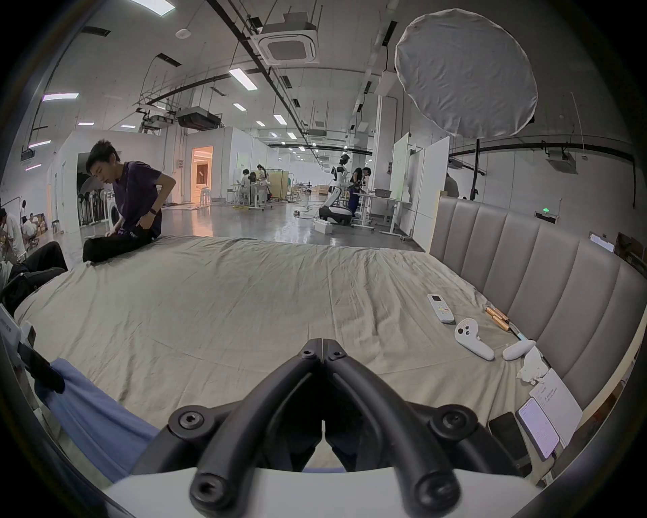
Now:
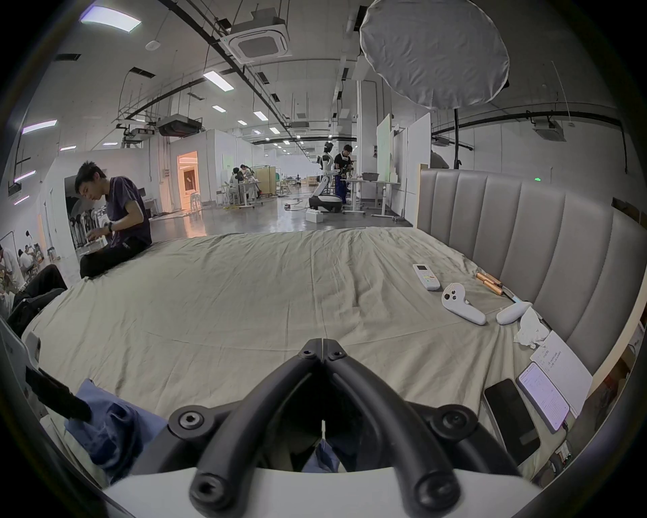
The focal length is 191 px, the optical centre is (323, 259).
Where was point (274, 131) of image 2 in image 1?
[291, 136]
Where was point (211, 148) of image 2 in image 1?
[227, 145]
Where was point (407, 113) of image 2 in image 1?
[424, 132]
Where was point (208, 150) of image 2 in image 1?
[224, 147]
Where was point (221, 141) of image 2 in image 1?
[238, 139]
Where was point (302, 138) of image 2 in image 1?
[317, 146]
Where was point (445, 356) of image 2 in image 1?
[456, 390]
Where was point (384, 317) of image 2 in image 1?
[402, 348]
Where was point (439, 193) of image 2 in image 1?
[456, 223]
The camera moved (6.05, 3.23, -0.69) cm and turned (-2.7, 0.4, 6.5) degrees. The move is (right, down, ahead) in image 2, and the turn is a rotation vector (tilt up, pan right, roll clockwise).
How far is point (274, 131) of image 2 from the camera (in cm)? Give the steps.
In image 1: (291, 136)
Lens distortion: too large to triangulate
Depth ≈ 627.2 cm
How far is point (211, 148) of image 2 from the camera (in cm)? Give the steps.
In image 1: (227, 145)
Lens distortion: too large to triangulate
Depth ≈ 535.8 cm
